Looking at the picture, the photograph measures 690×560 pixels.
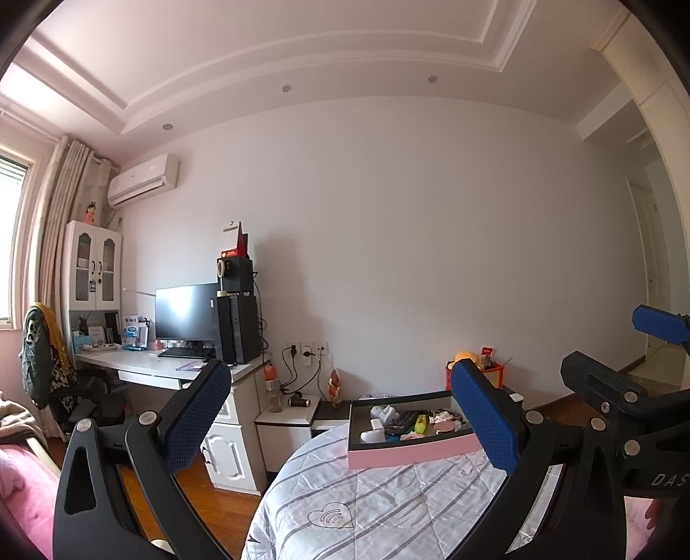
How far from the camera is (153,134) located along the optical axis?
1649mm

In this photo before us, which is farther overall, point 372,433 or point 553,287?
point 553,287

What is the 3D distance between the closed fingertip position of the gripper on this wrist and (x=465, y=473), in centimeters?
42.2

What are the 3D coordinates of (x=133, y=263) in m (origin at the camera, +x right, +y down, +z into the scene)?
(-1.737, -0.165, 1.754)

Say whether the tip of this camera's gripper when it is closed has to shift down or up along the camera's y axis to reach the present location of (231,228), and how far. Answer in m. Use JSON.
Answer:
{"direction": "up", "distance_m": 0.351}

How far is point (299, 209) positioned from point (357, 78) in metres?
1.071

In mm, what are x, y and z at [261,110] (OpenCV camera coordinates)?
(-618, -1385, 1747)

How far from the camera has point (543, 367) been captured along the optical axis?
1.441 meters

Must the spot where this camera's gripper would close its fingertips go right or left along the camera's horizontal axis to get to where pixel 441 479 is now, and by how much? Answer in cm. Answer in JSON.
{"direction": "right", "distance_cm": 17.6}

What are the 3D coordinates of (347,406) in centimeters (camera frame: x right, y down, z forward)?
(5.1, 71.4, 142.0)

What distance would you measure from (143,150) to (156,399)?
229.1 centimetres

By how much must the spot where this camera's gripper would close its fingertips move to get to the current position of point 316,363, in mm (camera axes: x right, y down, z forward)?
(-131, 452, 1425)

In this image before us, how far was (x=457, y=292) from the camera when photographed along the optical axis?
1.543 metres

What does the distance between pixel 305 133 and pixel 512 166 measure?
160.4cm

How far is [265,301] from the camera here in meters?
1.622

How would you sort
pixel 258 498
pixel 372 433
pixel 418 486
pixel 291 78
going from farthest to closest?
pixel 291 78
pixel 258 498
pixel 372 433
pixel 418 486

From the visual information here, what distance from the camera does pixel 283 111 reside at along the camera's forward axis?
175.2 centimetres

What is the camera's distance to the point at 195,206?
1.739 metres

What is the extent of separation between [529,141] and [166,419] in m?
2.601

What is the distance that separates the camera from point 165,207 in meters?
1.769

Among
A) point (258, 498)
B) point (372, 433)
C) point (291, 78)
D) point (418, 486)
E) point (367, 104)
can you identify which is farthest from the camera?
point (367, 104)

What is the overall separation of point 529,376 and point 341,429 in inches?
64.11

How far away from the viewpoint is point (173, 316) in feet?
4.911

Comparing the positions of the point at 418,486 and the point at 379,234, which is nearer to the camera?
the point at 418,486

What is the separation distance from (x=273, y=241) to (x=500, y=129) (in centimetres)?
202.0

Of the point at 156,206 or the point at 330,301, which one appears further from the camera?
the point at 156,206

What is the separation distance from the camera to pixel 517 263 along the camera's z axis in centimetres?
152.6
